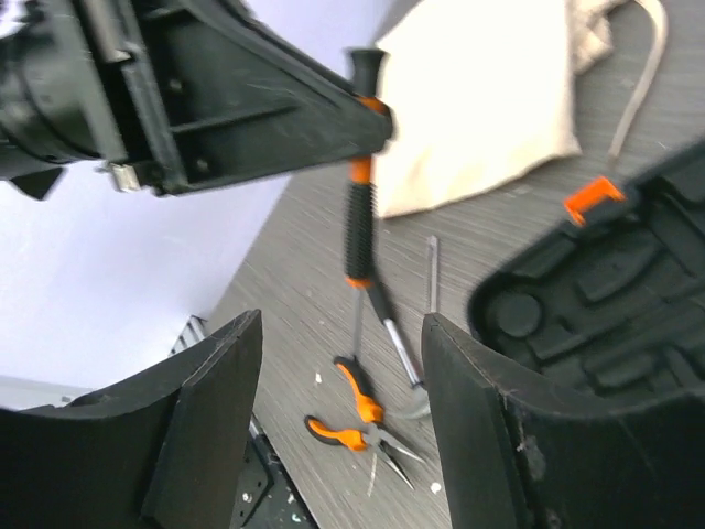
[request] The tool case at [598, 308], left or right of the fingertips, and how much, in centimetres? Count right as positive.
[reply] +18.0
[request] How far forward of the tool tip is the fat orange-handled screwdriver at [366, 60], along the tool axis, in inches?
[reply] 3.0
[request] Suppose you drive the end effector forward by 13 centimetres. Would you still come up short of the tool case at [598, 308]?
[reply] no
